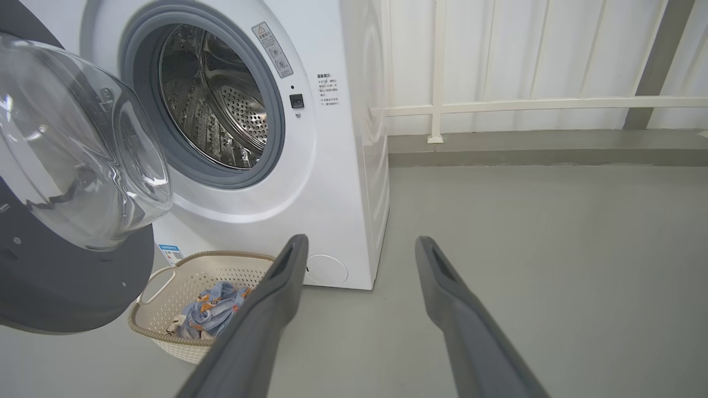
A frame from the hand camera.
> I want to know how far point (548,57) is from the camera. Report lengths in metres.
1.068 metres
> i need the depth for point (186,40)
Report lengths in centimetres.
57.3 centimetres
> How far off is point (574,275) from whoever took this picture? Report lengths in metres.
0.634 metres
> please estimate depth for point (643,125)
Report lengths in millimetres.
1142 millimetres
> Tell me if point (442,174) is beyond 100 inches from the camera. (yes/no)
no
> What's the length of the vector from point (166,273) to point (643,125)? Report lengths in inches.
71.6 inches
